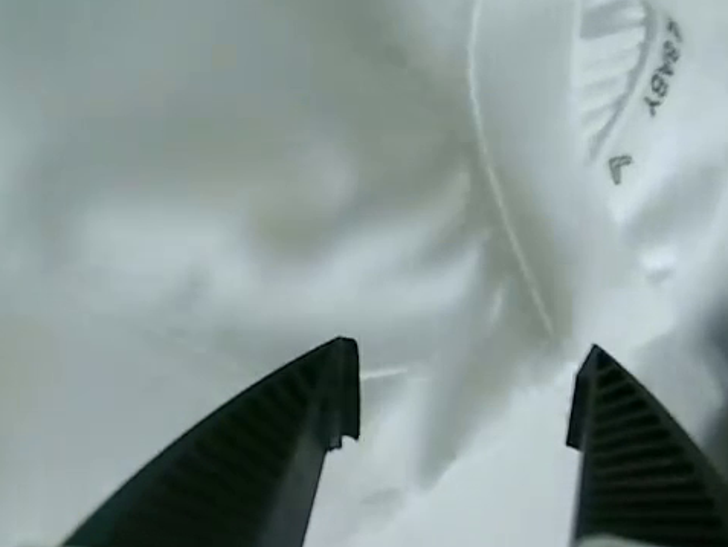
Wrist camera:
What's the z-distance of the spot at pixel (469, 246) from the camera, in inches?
It's 6.1 in away.
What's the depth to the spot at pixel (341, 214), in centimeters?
Approximately 15.2 cm.
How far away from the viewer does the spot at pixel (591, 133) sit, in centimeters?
Looks like 14.7 cm.
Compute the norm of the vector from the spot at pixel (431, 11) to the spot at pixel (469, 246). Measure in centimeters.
Looks like 5.1 cm.
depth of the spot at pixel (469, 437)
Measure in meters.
The depth is 0.168 m.
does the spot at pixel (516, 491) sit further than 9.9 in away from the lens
No.
